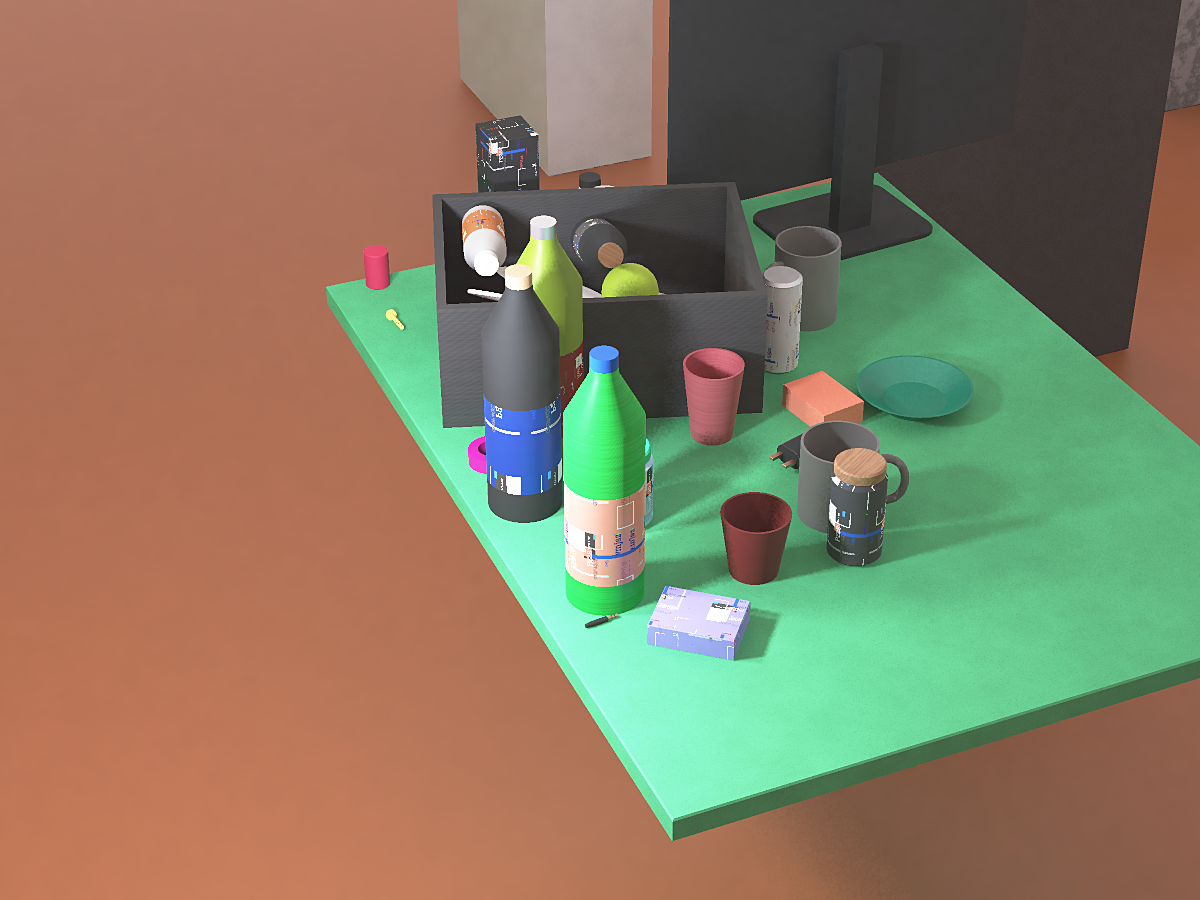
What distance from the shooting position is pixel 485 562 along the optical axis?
3659mm

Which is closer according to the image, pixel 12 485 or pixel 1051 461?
pixel 1051 461

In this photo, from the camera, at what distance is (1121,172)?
156.25 inches

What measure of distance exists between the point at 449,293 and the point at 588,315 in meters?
0.356

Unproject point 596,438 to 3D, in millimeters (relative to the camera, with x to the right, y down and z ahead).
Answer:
(-4, -12, 2257)

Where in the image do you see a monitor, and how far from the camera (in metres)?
(835, 100), 3.000 metres

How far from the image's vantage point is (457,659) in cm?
344.7

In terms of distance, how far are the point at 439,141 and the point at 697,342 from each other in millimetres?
2450

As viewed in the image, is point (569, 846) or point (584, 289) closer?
point (584, 289)

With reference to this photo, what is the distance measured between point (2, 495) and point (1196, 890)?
2115mm

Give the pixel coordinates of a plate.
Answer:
(915, 387)

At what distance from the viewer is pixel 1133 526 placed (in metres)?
2.519

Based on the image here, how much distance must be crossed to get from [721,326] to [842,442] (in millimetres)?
223

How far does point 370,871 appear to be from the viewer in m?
3.061

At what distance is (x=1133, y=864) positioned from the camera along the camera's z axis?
306.6 centimetres

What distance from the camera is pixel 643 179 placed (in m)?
4.826

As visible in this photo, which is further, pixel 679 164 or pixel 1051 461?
pixel 679 164

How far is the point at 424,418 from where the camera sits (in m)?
2.716

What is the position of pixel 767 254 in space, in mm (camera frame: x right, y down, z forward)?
(236, -275, 3062)
